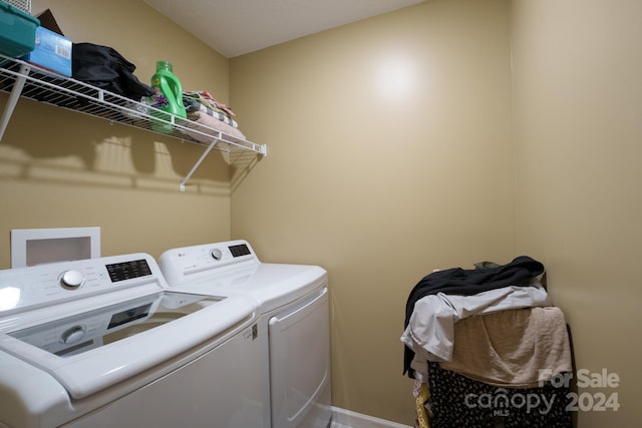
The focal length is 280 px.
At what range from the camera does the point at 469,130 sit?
153 cm

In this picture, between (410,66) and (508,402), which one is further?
(410,66)

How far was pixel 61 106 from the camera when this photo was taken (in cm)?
120

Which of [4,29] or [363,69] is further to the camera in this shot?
[363,69]

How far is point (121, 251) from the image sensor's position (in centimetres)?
143

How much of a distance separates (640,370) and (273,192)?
184 centimetres

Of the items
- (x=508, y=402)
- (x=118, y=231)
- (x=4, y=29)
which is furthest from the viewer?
(x=118, y=231)

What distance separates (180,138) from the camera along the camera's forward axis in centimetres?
176

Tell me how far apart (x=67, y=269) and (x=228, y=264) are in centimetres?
77

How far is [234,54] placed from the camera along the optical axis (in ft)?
7.06

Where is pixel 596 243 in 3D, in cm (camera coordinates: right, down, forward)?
(69, 7, 70)

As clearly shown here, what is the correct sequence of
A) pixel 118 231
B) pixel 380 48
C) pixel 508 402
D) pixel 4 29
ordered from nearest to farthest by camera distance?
pixel 4 29, pixel 508 402, pixel 118 231, pixel 380 48

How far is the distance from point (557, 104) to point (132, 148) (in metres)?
1.90

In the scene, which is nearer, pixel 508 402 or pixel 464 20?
pixel 508 402

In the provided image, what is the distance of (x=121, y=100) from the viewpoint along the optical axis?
1192mm

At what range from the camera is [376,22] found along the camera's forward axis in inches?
68.2

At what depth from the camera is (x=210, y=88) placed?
79.6 inches

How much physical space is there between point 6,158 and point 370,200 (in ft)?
5.45

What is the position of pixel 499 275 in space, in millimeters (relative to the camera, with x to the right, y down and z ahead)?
(690, 237, 1076)

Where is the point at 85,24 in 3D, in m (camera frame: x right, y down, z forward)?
(-1.10, -0.88, 1.29)

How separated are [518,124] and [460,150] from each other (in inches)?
10.9

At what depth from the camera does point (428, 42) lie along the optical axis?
1.61 m

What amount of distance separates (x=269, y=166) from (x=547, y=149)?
5.22ft
